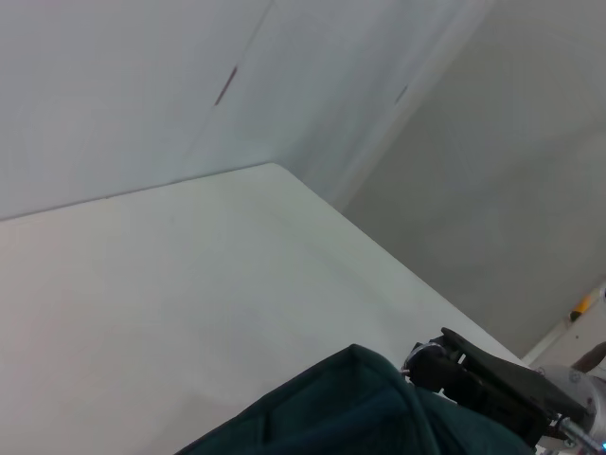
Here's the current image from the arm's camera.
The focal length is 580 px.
Input: I'd like to know the distance between the spot at (573,240) and the spot at (334,142). Use centimetres. A rough figure will do.
Output: 88
Input: How far is the spot at (244,184) from where the picture was taken in centimetres? A rough figure will do.
Output: 76
Input: Camera-to-spot at (334,142) range in centimetres? A rough figure will do.
Output: 110
